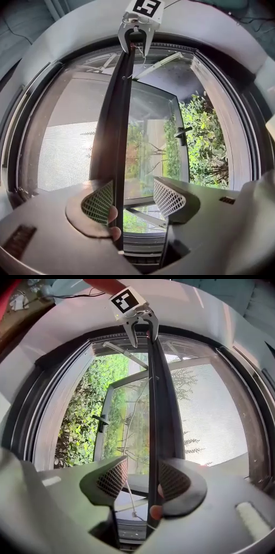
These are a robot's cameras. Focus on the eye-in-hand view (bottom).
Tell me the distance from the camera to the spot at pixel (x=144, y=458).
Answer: 14.0 in
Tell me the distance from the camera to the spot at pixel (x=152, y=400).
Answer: 5.2 in
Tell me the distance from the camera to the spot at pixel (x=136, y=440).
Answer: 16.1 in
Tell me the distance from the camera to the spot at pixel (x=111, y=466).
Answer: 3.1 in
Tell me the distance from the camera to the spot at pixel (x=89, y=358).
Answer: 15.6 in
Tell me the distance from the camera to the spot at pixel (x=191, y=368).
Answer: 16.2 in
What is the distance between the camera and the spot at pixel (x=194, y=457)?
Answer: 9.9 in
